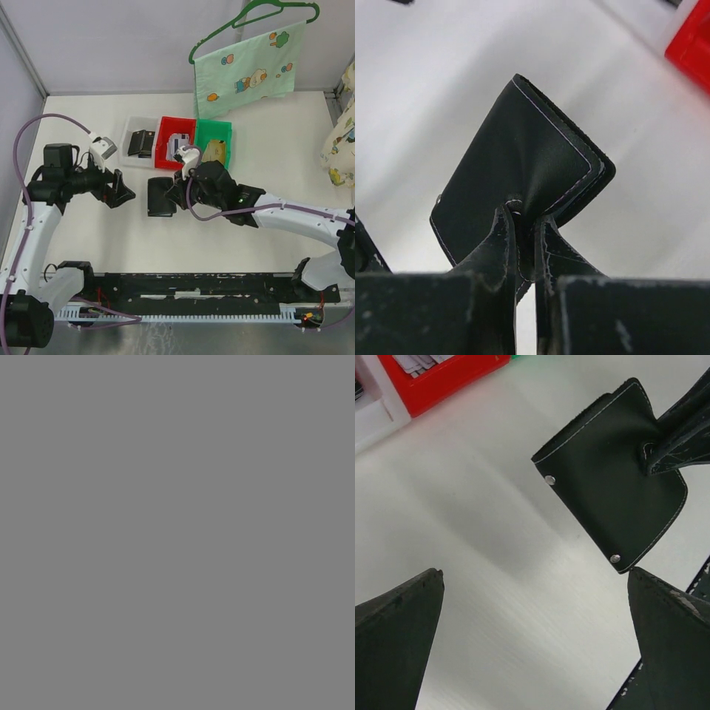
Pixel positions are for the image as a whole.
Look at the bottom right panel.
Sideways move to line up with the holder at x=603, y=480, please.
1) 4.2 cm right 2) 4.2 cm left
1
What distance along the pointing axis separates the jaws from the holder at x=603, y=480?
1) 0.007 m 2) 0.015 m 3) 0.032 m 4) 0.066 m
4
